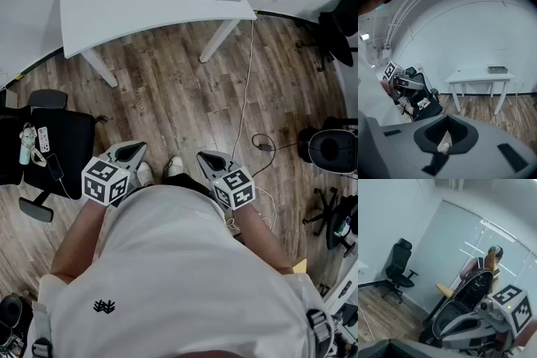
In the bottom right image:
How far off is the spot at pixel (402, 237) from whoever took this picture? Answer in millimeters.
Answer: 2254 mm
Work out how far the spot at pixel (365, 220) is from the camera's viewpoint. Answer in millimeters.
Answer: 1090 mm
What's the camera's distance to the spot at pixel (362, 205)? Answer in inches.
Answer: 37.0 in
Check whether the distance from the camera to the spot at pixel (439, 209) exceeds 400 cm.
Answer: no
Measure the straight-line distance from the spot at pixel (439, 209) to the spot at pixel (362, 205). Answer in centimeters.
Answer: 197.5 cm
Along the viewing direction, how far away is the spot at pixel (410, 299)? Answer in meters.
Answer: 2.572 m
